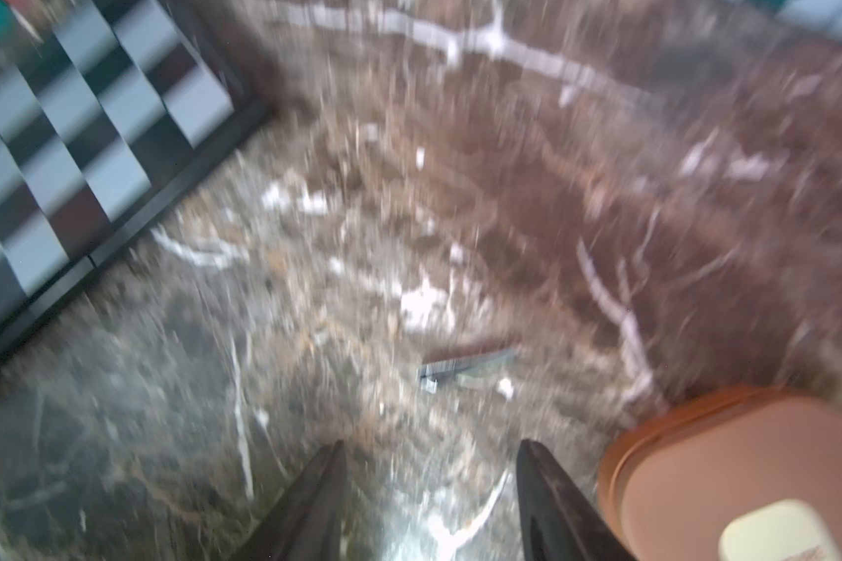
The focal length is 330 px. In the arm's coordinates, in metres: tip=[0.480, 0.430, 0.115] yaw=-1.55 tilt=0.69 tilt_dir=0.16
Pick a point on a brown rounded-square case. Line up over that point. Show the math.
Brown rounded-square case: at (753, 481)
Where the gripper would land: (446, 409)
Error right in the picture ≈ 0.131 m
Error up in the picture ≈ -0.019 m
Picture right, in the arm's axes = (cos(yaw), sin(yaw)) = (cos(-1.55), sin(-1.55)) = (0.021, -1.000)
Picture up, in the arm's axes = (-sin(yaw), cos(yaw)) = (1.000, 0.021)
Move = error right × picture right + error up × picture up = 0.131 × (0.021, -1.000) + (-0.019) × (1.000, 0.021) = (-0.016, -0.131) m
New position = tip + move = (0.480, 0.430) + (-0.016, -0.131) = (0.464, 0.299) m
Distance to move = √((-0.016)² + (-0.131)²) = 0.132 m
Lined up before the move (within 0.02 m)? 0.132 ≥ 0.02, so no
